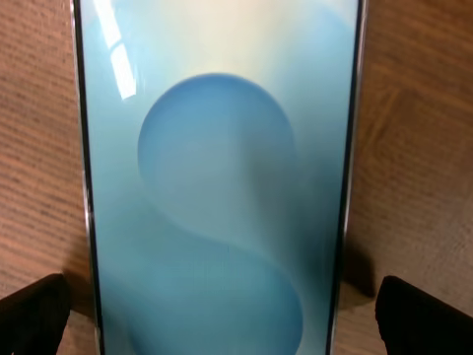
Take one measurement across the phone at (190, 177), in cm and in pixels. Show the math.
Physical size ≈ 7.6 cm
Endpoints: (84, 177), (349, 177)
Apparent size = 349 - 84 = 265 px
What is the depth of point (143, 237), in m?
0.092
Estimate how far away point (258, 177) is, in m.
0.088
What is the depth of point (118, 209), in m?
0.091
